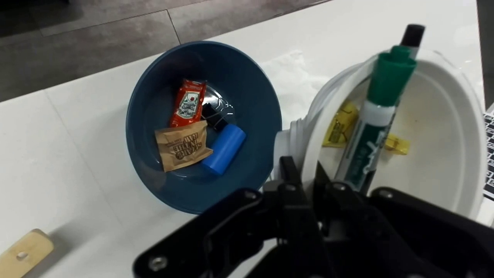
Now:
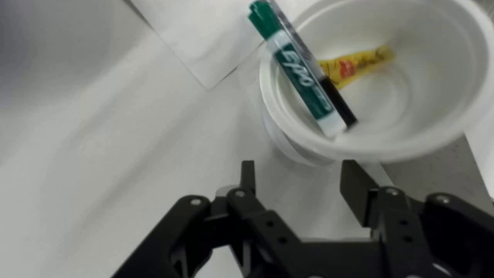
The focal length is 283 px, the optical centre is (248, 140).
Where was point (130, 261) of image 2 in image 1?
on the gripper
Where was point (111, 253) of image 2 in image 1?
out of view
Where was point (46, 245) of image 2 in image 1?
out of view
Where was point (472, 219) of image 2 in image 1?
on the gripper
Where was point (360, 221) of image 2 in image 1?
on the gripper
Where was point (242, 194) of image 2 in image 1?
on the gripper
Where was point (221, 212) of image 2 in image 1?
on the gripper
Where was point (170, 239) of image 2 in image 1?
on the gripper
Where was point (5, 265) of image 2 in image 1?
out of view
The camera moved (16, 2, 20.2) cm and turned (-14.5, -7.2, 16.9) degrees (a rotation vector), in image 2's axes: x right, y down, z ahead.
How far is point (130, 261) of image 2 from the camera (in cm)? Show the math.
Match in image 1: it moves with the camera, so can't triangulate
Depth: about 8.5 cm
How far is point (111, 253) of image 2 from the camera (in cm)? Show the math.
Match in image 1: out of view, so can't triangulate
Depth: about 21.6 cm
